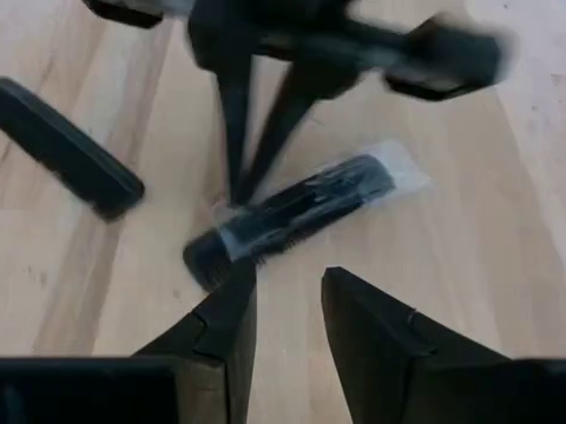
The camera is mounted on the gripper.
Input: For this image, determine the depth of point (342,225). Measure in inches. Reply in plain English.
Output: The depth is 8 inches.
Input: For this image, determine the depth of point (44,344). Measure in inches. Reply in plain English.
Output: The depth is 6 inches.
Input: For this image, determine the depth of point (386,331). Measure in inches. Reply in plain English.
Output: The depth is 3 inches.
